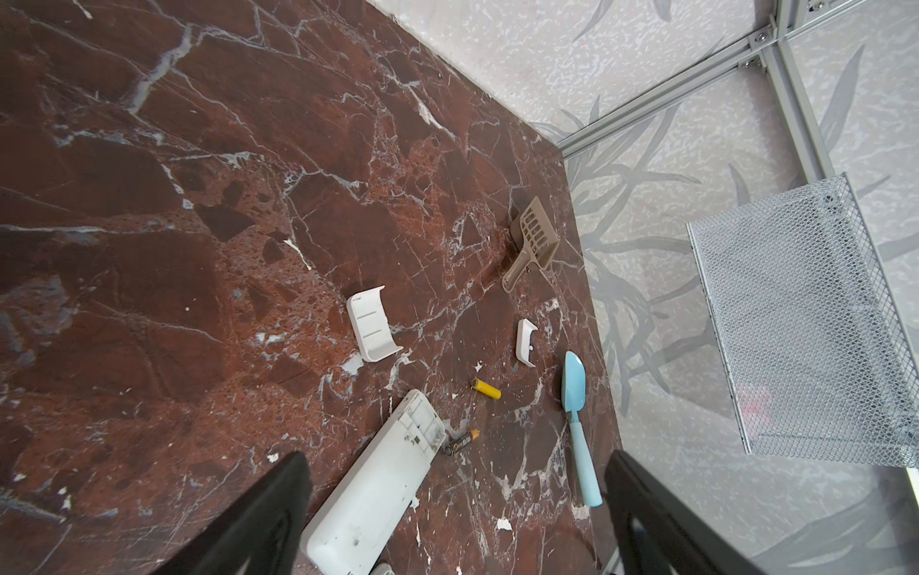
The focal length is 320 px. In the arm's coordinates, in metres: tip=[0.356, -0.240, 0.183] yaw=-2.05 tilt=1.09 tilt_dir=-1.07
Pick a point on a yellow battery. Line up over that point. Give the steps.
Yellow battery: at (480, 386)
Where the gripper would land: (254, 446)
Gap right in the image ≈ 0.213 m
Gap up in the image ≈ 0.045 m
Image right, in the arm's axes = (cos(yaw), sin(yaw)) = (cos(-2.05), sin(-2.05)) = (-0.461, -0.887)
Image up, in the arm's axes = (-sin(yaw), cos(yaw)) = (0.887, -0.461)
Move = gap right × image right + gap up × image up = 0.213 × (-0.461, -0.887) + 0.045 × (0.887, -0.461) = (-0.058, -0.210) m
Goal = tip + move = (0.356, -0.240) + (-0.058, -0.210) = (0.298, -0.450) m
Distance to move = √((-0.058)² + (-0.210)²) = 0.218 m
Already lined up (within 0.02 m)? 0.218 ≥ 0.02, so no
